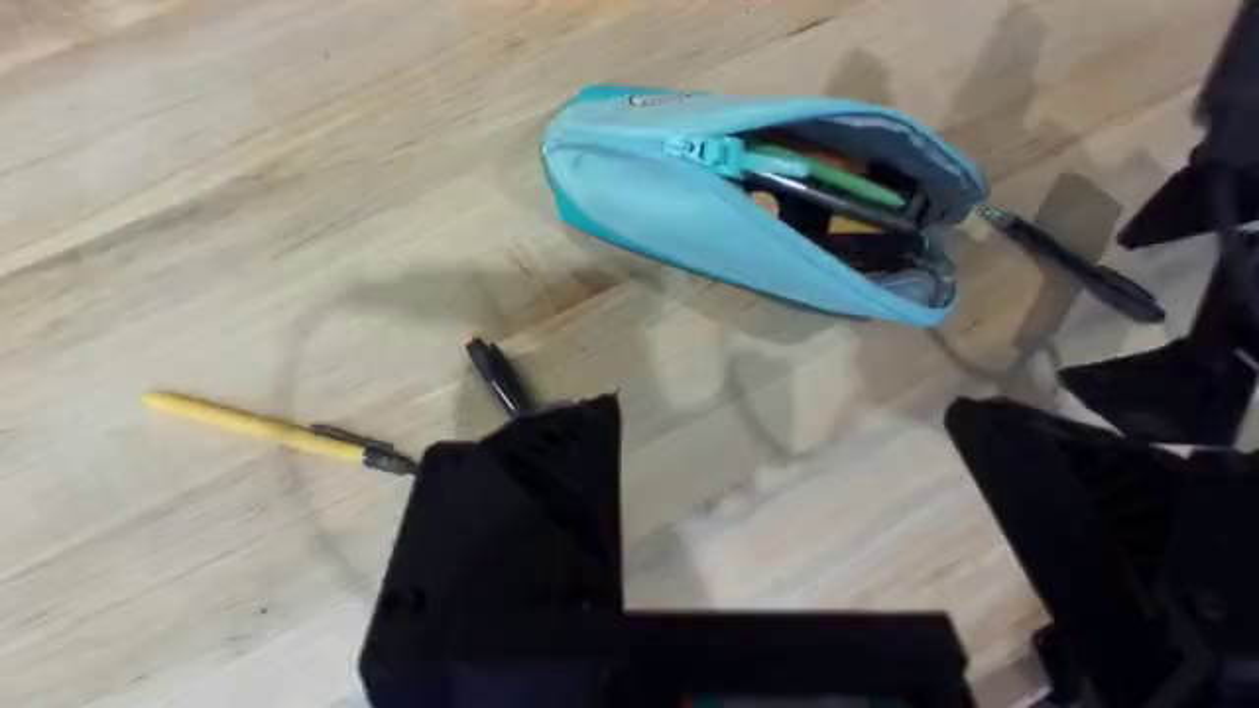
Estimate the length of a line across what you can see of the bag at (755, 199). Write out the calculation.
Physical size ≈ 9.8 cm
Endpoints: (732, 283), (783, 99)
Size in the image = sqrt((783 - 732)^2 + (283 - 99)^2) = 191 px
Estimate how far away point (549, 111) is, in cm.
40.6
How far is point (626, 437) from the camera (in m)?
0.42
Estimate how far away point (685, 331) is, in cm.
42.1
